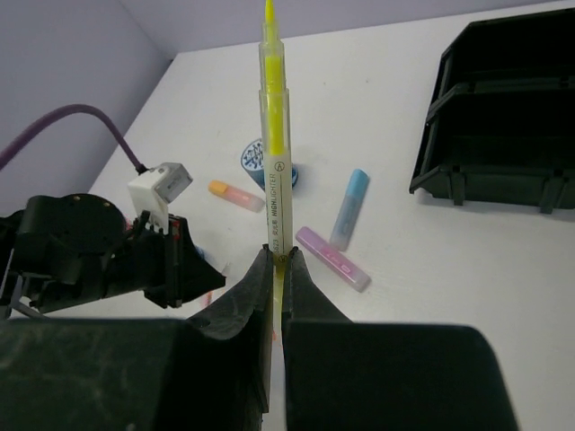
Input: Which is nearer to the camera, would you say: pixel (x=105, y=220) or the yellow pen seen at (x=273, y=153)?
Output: the yellow pen seen at (x=273, y=153)
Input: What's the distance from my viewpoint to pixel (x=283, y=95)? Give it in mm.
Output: 112 millimeters
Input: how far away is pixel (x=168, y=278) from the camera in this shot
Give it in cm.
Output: 37.1 centimeters
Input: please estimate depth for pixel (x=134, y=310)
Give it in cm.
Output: 55.9 centimeters
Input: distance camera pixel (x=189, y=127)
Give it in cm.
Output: 74.2 centimeters
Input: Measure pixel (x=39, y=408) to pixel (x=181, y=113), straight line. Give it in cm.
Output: 82.5 centimeters
